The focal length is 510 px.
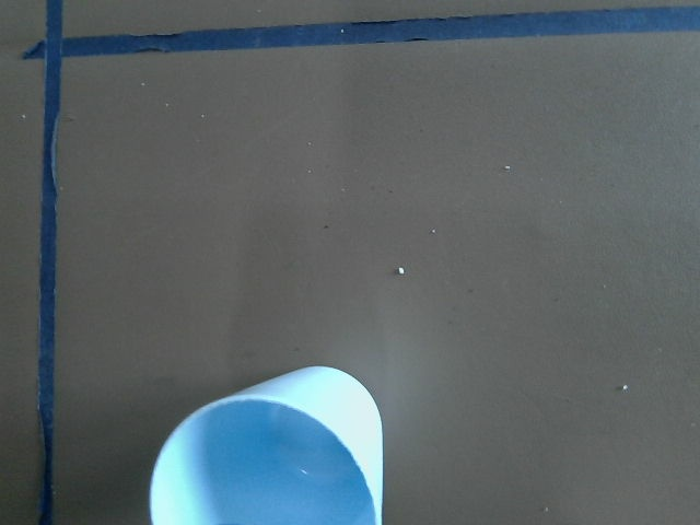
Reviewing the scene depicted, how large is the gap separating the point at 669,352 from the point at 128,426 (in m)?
0.261

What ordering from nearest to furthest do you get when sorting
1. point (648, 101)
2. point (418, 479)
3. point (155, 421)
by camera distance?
point (648, 101)
point (418, 479)
point (155, 421)

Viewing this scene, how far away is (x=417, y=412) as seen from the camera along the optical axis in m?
0.236

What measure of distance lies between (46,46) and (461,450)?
0.293 metres

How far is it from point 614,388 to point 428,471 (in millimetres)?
91

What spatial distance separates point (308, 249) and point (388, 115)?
0.073m

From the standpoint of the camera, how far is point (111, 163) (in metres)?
0.261

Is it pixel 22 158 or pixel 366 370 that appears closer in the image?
pixel 366 370

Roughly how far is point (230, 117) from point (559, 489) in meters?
0.231

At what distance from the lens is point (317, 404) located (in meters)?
0.171

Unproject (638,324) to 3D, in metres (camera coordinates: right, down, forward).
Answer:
(0.123, 0.027, 0.217)

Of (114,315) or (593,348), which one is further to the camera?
(114,315)

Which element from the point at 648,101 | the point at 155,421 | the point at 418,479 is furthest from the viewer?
the point at 155,421

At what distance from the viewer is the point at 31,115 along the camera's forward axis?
10.56 inches

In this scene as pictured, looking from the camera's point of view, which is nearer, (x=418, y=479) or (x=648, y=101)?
(x=648, y=101)

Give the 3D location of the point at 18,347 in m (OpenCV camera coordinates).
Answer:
(-0.181, 0.047, 0.274)

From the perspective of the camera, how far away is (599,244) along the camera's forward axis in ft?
0.718

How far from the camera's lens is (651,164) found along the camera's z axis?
0.214m

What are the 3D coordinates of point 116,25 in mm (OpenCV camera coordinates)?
(-120, -120, 258)

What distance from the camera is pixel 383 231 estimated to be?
0.774 feet

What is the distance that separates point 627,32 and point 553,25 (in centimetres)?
3.0

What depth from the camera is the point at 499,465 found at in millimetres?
230

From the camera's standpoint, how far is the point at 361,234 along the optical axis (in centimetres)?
23.8
